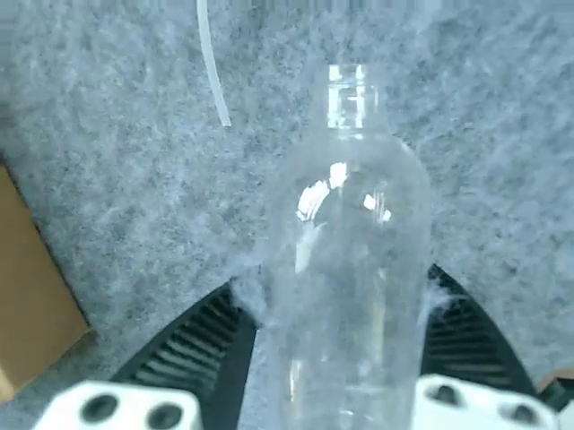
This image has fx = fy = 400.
Input: what depth is the surface at [534, 374] at
Use cm. A rough figure will do. Say it as you would aloud.
Output: Fourteen centimetres.
Input: I'd like the distance from the camera to the surface at [558, 227]. Use cm. A rough figure will do. Say it as you would aloud.
Output: Twelve centimetres.
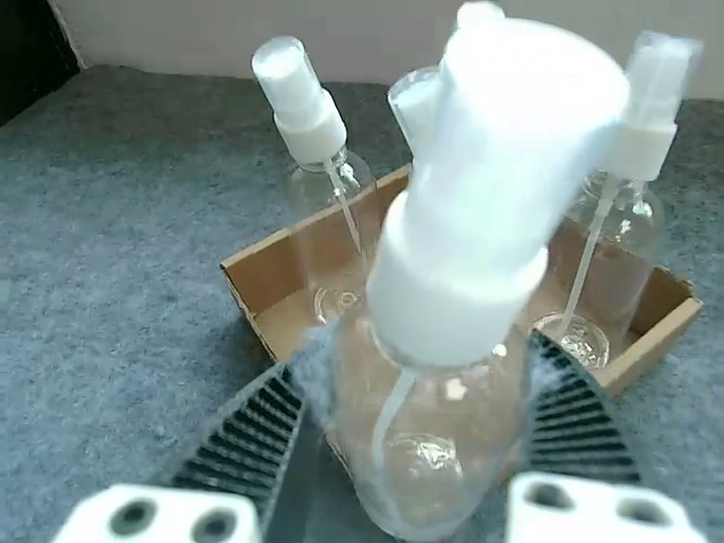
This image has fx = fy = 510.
Input: what depth is the surface at [708, 384] at
Use cm. A rough figure will do. Say it as you would aloud.
Output: Twenty-four centimetres.
Input: I'd like the distance from the camera to the surface at [207, 475]. Use cm. A rough figure will do. Say it as you would aloud.
Output: Nine centimetres.
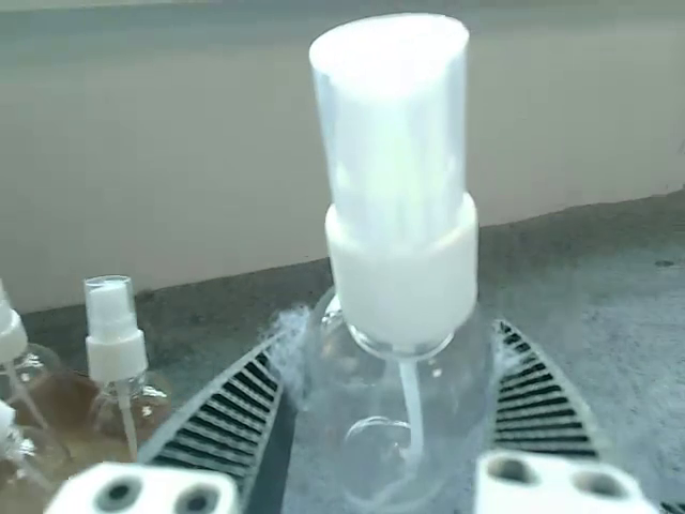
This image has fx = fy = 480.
Input: what depth is the surface at [669, 422] at
Use cm. A rough figure will do. Say it as you would aloud.
Output: Thirty-one centimetres.
Input: I'd like the distance from the camera to the surface at [557, 42]. Use cm. A rough figure will do. Say it as you would aloud.
Output: Forty-five centimetres.
